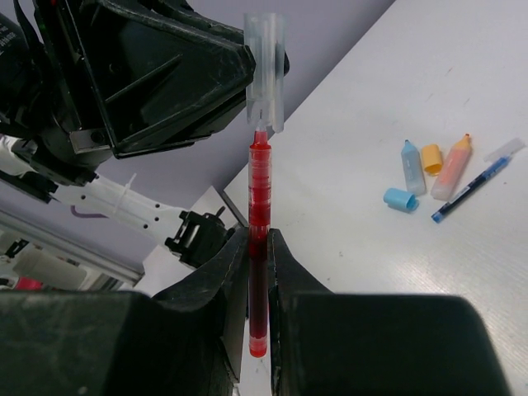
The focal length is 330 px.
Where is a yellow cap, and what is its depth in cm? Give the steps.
Pixel: (431, 157)
Edges: (432, 144), (432, 175)
Size in pixels = 175 - 144 = 31 px
True size: about 4.4 cm
Distance from the camera = focal length * true size / size in pixels = 330 * 4.4 / 31 = 46.8 cm
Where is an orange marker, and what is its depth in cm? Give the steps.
Pixel: (457, 158)
Edges: (444, 162), (462, 171)
Size in pixels = sqrt((462 - 444)^2 + (171 - 162)^2) = 20 px
True size: about 2.5 cm
Distance from the camera = focal length * true size / size in pixels = 330 * 2.5 / 20 = 41.2 cm
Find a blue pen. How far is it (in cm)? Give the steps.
Pixel: (503, 161)
Edges: (434, 219), (509, 156)
Size in pixels = sqrt((509 - 434)^2 + (219 - 156)^2) = 98 px
True size: about 11.7 cm
Distance from the camera = focal length * true size / size in pixels = 330 * 11.7 / 98 = 39.4 cm
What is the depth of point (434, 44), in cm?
59.3
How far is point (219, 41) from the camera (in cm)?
11.8
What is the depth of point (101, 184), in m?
0.482
